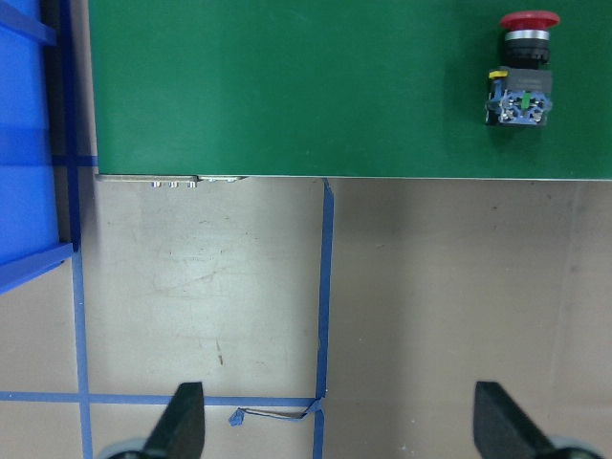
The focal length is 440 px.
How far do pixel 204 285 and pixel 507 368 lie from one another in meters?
0.319

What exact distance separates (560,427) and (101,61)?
55.6 centimetres

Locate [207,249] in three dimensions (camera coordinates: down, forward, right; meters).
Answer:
(0.017, 0.428, -0.098)

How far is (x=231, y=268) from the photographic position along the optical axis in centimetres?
43.2

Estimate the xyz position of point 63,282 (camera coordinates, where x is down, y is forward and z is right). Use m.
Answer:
(0.050, 0.430, -0.238)

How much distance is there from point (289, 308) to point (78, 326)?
0.209 meters

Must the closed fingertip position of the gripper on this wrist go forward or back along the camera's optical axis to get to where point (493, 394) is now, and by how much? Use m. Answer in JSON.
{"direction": "back", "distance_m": 0.026}

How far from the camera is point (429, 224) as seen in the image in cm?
42.9

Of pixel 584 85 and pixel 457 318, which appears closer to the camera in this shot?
pixel 584 85

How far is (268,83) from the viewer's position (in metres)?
0.337

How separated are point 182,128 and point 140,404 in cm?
28.9

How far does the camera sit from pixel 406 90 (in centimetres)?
34.0

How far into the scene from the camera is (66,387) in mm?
448

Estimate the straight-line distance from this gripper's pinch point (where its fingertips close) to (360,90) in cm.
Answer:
24.5

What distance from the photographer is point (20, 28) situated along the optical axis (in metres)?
0.338

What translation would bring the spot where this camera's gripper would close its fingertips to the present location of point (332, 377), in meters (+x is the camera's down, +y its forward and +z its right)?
(0.091, 0.292, 0.012)

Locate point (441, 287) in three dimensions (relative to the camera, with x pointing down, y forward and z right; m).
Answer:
(0.055, 0.440, 0.132)

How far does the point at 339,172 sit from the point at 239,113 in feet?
0.294

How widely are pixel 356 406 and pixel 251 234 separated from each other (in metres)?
0.209

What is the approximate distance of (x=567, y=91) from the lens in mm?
344

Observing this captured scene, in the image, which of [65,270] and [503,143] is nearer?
[503,143]

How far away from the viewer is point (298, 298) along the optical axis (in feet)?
1.438

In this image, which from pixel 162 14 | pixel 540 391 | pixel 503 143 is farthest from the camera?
pixel 540 391

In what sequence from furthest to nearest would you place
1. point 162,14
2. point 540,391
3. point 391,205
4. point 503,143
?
1. point 540,391
2. point 391,205
3. point 503,143
4. point 162,14

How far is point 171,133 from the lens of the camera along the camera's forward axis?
34.0cm

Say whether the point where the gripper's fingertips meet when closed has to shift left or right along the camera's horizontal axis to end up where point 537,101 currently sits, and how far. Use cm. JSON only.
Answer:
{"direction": "right", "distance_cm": 15.3}

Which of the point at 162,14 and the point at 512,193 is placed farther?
the point at 512,193
